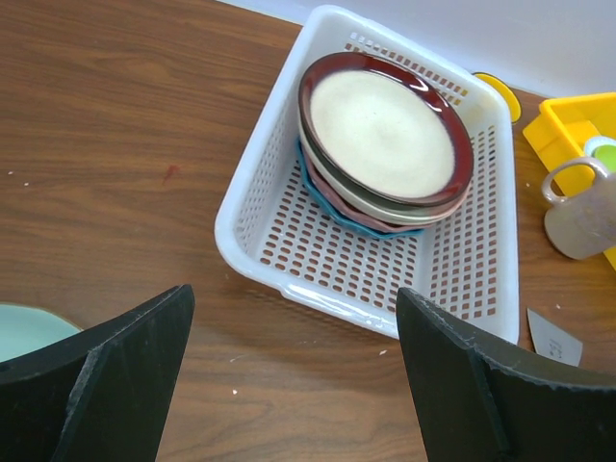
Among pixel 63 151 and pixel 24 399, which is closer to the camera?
pixel 24 399

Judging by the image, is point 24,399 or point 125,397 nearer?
point 24,399

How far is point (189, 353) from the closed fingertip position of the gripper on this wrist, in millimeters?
212

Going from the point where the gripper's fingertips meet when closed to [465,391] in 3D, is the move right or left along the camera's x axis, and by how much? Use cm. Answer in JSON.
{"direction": "right", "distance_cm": 4.2}

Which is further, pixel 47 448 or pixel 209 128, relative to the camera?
pixel 209 128

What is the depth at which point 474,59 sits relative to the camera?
2.202ft

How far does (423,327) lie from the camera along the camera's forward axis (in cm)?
11.3

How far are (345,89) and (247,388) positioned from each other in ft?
1.022

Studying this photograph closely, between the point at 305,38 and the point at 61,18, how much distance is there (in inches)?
11.07

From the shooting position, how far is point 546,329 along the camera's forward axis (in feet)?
1.517

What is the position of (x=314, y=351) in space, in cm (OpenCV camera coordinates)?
(0.0, 11.2, 35.6)

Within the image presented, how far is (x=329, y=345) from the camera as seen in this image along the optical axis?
0.364m

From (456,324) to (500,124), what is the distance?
414 millimetres

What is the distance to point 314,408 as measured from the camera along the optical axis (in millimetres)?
334

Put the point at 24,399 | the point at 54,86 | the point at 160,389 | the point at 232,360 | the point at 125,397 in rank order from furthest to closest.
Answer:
the point at 54,86
the point at 232,360
the point at 160,389
the point at 125,397
the point at 24,399

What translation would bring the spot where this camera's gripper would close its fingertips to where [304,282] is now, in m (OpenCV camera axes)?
(0.001, 0.010, 0.122)

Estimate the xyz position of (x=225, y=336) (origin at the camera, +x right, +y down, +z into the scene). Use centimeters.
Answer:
(-7.9, 9.1, 33.5)

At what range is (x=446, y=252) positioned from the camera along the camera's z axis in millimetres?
414

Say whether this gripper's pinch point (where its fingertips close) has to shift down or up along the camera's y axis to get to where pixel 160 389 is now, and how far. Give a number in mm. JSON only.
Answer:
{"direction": "down", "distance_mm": 24}

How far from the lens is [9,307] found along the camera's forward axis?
271mm

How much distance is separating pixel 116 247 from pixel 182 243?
0.185 ft

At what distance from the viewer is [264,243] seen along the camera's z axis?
380 millimetres

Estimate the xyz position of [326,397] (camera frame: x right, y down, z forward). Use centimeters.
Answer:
(1.1, 15.0, 34.2)

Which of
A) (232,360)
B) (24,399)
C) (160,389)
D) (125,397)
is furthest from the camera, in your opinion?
(232,360)

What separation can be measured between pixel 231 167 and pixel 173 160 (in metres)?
0.060

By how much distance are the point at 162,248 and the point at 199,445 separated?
171mm

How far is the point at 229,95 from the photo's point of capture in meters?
0.454
